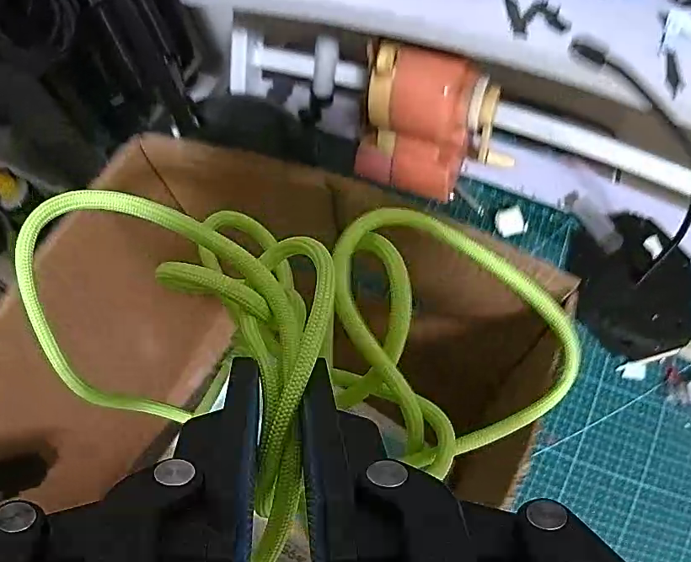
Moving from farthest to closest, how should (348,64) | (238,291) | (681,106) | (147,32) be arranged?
(348,64) → (147,32) → (681,106) → (238,291)

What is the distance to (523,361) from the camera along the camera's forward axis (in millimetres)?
200

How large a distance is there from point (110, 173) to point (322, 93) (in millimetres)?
223

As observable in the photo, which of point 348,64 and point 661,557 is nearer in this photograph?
point 661,557

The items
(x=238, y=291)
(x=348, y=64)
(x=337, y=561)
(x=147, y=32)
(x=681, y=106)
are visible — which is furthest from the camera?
(x=348, y=64)

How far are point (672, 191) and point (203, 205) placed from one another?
0.325 m

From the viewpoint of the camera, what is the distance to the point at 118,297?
8.80 inches

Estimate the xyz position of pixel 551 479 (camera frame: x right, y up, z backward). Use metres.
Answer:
(0.121, -0.115, -0.268)

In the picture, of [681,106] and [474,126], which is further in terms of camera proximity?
[474,126]

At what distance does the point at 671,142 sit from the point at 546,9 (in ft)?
0.489

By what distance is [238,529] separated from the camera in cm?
7.2

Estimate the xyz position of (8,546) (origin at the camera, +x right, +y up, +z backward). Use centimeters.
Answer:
(-4.7, -4.0, -5.6)

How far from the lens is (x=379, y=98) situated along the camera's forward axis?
29.0 centimetres

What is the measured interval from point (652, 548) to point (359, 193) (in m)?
0.269

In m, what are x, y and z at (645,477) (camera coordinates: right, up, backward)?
(0.183, -0.119, -0.257)

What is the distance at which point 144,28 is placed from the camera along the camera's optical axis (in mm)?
255

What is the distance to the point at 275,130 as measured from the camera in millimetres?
367

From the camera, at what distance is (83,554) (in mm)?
62

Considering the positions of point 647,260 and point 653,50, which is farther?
point 647,260

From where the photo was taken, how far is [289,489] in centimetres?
11.2

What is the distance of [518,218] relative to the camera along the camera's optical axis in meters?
0.330

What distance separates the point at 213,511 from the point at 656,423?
293mm

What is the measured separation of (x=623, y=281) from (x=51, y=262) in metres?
0.322
